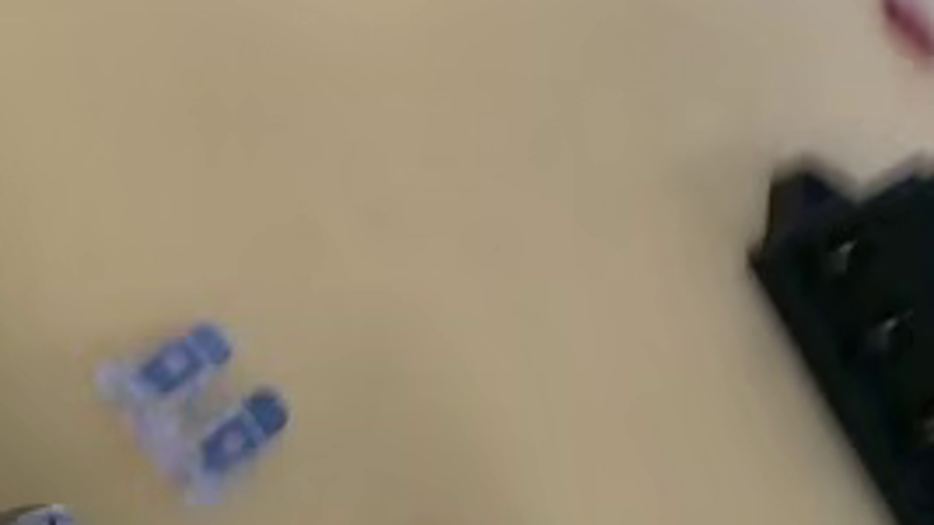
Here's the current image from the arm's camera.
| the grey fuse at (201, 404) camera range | 143 millimetres |
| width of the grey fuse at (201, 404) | 15 millimetres |
